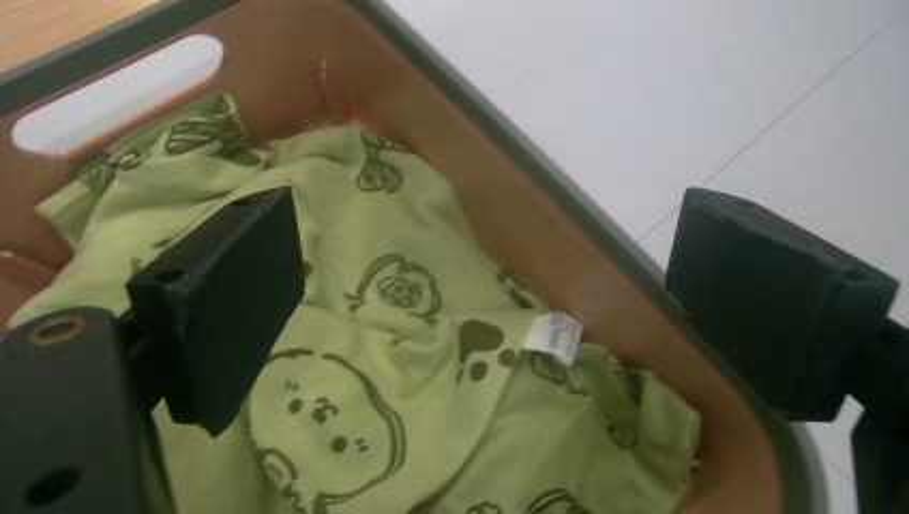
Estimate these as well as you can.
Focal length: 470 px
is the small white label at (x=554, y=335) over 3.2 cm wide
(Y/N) N
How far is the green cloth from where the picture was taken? Its depth is about 17.5 cm.
